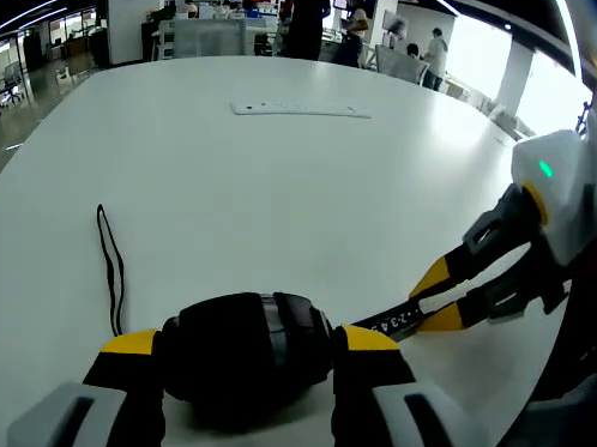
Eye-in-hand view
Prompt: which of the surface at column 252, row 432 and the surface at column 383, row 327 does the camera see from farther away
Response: The surface at column 383, row 327 sits farther back.

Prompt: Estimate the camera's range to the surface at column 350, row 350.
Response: The depth is 88 mm.

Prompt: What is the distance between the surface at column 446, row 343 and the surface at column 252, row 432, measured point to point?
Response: Straight line: 177 mm.

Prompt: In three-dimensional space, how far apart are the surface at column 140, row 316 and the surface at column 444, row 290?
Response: About 246 mm apart.

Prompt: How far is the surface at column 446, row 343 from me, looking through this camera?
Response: 184 mm, roughly.

